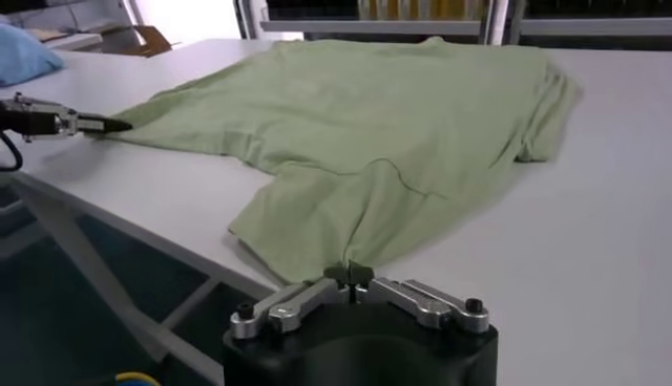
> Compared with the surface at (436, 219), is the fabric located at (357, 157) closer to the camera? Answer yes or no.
no
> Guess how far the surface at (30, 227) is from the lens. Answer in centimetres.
150 centimetres
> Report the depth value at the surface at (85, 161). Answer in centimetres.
42 centimetres
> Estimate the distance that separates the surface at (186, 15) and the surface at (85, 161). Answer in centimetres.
259 centimetres
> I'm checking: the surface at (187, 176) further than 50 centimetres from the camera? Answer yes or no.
no
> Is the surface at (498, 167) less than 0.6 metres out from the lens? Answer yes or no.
yes
